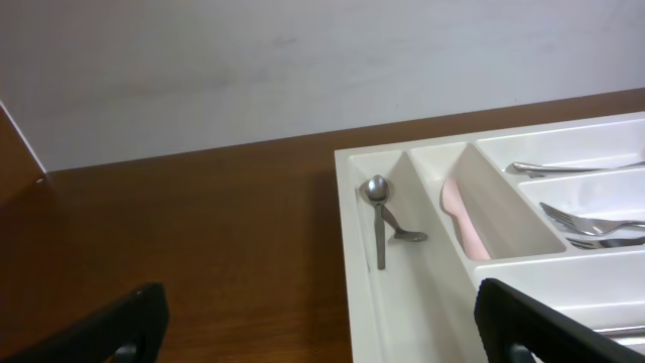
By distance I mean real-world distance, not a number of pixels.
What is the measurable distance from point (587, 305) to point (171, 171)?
0.59 m

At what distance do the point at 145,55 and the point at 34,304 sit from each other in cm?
40.7

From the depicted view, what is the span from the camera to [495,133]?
428 millimetres

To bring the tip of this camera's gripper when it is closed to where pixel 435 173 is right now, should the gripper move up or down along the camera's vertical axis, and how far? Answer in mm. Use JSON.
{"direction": "up", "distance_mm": 45}

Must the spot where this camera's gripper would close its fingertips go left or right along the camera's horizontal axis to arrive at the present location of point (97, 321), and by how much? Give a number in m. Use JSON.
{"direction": "left", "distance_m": 0.047}

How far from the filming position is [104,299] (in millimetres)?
341

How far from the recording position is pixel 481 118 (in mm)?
587

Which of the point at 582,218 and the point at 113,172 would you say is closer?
the point at 582,218

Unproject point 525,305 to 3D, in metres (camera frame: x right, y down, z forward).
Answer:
(0.046, 0.028, 0.074)

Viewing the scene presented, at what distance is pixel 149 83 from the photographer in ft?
1.90

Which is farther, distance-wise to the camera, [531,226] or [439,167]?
[439,167]

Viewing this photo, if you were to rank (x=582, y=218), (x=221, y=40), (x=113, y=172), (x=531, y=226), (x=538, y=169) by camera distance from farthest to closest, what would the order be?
1. (x=113, y=172)
2. (x=221, y=40)
3. (x=538, y=169)
4. (x=582, y=218)
5. (x=531, y=226)

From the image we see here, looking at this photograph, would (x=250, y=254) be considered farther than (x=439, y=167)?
No

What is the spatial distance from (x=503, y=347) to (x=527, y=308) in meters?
0.02

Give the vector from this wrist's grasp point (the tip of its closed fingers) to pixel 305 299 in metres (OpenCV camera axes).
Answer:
(-0.016, 0.077, 0.211)

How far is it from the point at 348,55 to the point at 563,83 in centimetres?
40.4

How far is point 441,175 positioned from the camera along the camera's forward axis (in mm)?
441

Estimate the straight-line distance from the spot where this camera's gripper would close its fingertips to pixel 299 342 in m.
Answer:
0.20

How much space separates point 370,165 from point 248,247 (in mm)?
187

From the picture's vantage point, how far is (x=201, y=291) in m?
0.33

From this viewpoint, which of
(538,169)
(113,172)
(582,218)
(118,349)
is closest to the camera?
(118,349)

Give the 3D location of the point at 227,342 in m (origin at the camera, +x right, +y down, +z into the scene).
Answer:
(-0.083, 0.138, 0.280)

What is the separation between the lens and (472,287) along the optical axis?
24.4 cm

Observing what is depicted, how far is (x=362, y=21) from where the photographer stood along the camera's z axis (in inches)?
21.43

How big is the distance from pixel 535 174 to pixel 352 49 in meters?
0.35

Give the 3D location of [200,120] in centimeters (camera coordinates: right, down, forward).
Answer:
(-23.3, -11.6, 61.6)

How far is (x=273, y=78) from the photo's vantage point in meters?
0.58
